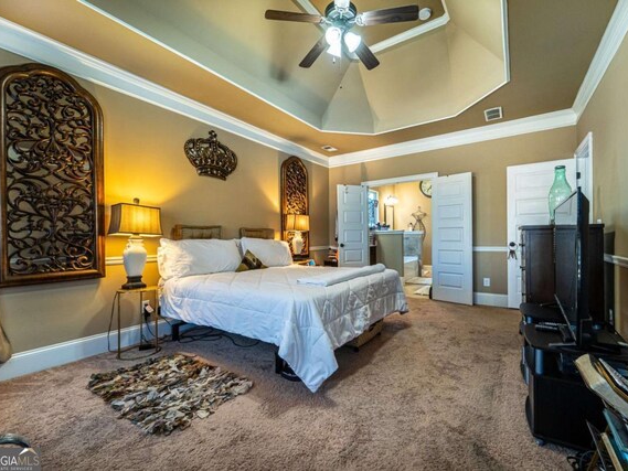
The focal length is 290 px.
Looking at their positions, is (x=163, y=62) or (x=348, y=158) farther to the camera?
(x=348, y=158)

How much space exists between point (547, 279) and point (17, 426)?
3777mm

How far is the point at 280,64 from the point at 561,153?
3.84 m

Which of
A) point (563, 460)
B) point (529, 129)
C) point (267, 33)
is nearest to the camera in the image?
point (563, 460)

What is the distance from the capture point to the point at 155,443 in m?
1.53

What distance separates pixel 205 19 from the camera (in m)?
2.70

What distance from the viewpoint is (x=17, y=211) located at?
2318 mm

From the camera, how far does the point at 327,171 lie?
233 inches

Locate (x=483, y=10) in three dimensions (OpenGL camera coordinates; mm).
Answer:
(1482, 1952, -2454)

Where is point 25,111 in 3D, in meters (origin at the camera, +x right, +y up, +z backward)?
(-2.28, 0.98, -2.38)

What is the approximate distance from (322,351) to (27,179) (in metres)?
2.67

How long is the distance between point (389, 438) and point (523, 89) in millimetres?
3769

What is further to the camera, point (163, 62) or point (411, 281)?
point (411, 281)

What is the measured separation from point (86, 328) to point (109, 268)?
552 mm

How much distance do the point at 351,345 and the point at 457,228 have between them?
9.17 ft

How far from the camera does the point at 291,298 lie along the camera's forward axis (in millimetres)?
2016

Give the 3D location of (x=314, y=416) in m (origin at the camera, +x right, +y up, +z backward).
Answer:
(0.01, -1.07, -1.71)

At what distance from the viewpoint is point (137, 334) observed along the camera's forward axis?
2991mm

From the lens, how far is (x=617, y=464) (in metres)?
0.89

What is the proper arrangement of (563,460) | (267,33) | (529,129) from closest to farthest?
(563,460), (267,33), (529,129)

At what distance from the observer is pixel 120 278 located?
115 inches

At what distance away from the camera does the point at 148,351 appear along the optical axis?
9.11 ft
